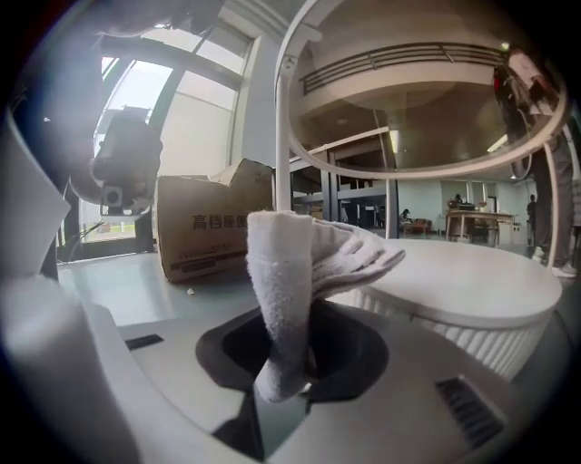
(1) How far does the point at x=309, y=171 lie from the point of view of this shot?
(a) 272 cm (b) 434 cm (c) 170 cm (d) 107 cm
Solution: (d) 107 cm
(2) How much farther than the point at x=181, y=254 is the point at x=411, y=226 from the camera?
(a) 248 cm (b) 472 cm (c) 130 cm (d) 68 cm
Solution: (b) 472 cm
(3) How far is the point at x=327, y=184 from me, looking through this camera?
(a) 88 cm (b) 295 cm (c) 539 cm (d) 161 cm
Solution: (a) 88 cm
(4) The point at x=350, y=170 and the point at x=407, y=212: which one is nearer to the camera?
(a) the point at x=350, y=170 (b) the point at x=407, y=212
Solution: (a) the point at x=350, y=170
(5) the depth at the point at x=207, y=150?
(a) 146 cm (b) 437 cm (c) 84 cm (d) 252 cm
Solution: (a) 146 cm
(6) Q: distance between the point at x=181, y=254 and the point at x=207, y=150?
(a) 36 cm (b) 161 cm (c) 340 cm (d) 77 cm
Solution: (b) 161 cm
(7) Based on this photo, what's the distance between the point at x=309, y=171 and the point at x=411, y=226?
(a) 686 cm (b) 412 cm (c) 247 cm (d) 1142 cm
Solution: (a) 686 cm
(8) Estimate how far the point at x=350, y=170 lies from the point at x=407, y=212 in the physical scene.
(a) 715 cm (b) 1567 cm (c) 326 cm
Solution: (a) 715 cm
